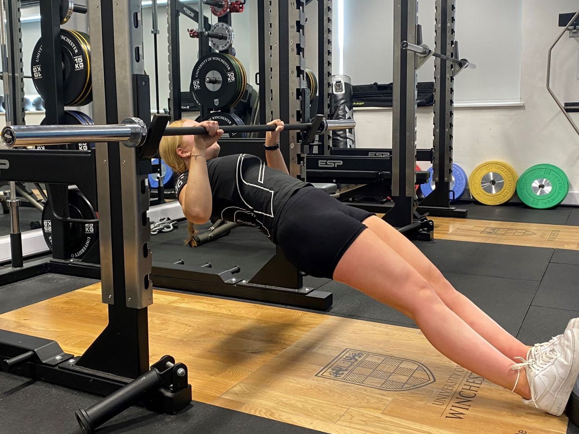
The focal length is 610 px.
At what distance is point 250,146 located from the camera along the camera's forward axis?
10.0 ft

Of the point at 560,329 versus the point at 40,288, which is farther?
the point at 40,288

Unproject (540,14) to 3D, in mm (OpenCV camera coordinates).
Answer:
(2512, -2033, 6197)

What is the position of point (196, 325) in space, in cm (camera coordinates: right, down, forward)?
(-40, 47, 261)

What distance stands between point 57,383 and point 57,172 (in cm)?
70

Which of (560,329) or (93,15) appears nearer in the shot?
(93,15)

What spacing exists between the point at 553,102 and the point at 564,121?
217 mm

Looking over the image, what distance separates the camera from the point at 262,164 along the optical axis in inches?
84.4

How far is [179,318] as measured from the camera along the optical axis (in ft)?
8.92

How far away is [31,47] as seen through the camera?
8.52 m

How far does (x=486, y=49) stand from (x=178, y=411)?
232 inches

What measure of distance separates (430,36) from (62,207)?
5029mm

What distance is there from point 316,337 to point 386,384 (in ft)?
1.65

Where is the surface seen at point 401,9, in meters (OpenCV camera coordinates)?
(0.80, -1.48, 4.36)

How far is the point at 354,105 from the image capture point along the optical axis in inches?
279

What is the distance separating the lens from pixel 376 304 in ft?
9.59

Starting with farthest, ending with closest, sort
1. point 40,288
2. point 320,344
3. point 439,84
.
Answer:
point 439,84 > point 40,288 > point 320,344

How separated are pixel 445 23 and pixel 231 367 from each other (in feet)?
14.1

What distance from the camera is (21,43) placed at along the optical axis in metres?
3.65

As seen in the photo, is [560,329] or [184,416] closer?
[184,416]

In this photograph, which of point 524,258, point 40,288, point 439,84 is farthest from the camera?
point 439,84

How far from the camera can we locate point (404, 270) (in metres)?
1.78

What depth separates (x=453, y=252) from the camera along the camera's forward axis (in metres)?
4.13
